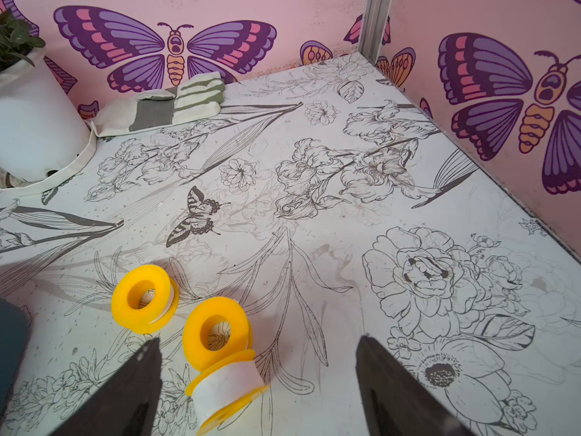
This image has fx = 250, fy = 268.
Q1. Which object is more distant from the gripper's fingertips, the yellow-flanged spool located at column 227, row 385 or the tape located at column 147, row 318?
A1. The tape.

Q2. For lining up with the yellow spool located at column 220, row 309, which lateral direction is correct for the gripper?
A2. Left.

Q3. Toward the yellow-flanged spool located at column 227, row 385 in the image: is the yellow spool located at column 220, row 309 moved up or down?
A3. Down.

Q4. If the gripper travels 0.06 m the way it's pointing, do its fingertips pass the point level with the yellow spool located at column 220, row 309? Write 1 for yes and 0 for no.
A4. 0

